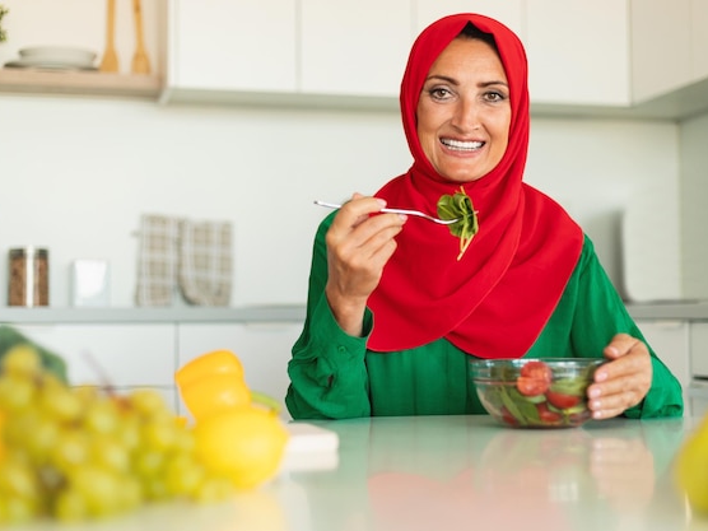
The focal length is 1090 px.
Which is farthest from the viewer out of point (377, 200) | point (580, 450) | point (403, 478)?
point (377, 200)

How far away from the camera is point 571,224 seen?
2.08 m

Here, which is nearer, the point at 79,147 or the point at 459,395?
the point at 459,395

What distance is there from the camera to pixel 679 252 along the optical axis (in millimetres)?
4182

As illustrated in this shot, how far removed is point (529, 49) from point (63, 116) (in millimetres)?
1646

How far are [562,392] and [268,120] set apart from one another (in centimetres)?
272

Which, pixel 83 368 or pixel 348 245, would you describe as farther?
pixel 83 368

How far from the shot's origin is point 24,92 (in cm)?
373

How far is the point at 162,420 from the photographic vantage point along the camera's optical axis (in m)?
0.68

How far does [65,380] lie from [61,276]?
10.1ft

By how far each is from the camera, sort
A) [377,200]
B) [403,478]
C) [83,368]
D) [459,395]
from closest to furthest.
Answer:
[403,478] < [377,200] < [459,395] < [83,368]

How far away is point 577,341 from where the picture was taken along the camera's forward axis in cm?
202

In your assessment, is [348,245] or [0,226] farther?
[0,226]

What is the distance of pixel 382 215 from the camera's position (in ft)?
5.08

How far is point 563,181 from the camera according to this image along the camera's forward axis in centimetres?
419

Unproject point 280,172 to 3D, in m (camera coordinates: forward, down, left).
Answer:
(3.92, -0.33, 0.26)

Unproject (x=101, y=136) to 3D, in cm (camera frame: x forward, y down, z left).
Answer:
(381, -45, 88)

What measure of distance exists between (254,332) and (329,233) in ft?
5.98

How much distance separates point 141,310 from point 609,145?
6.55 ft

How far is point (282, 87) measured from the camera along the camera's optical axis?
3611 millimetres

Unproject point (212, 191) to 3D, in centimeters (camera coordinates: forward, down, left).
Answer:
(388, -26, 51)

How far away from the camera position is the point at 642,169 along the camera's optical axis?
4.27 metres

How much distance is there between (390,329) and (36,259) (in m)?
1.94
